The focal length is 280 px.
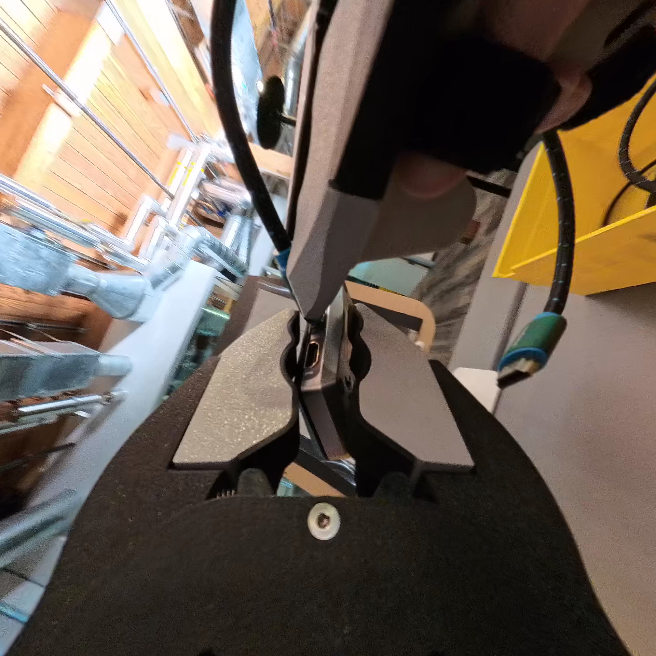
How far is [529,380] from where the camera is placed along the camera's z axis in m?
0.362

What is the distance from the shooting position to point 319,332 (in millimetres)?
110

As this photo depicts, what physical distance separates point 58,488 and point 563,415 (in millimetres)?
3970

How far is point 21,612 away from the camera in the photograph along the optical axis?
2.237 meters

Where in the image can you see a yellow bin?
[585,230]

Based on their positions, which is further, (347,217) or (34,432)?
(34,432)

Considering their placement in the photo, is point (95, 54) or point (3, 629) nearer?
point (95, 54)

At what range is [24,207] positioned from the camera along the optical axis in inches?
58.82

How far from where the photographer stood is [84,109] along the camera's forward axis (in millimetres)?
1745

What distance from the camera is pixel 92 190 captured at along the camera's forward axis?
2433 millimetres

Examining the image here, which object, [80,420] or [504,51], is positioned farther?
[80,420]

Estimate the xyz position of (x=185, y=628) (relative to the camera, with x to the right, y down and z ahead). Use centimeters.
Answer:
(-2.0, 4.2, 3.8)

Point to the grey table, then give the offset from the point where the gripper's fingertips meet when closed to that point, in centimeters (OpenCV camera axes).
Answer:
(585, 461), offset (23.9, 13.2, 11.0)

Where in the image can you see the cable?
(248,170)

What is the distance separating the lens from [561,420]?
0.295 m

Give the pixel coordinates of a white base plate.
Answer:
(475, 386)

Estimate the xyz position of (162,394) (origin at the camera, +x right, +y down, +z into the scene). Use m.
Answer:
(-1.669, 0.665, 2.770)

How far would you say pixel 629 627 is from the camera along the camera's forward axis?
0.186 m

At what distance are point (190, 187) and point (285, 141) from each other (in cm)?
156.3

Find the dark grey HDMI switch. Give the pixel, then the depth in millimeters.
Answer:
(321, 386), 90 millimeters

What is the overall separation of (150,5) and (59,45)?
2.083ft

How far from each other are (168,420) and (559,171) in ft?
0.588
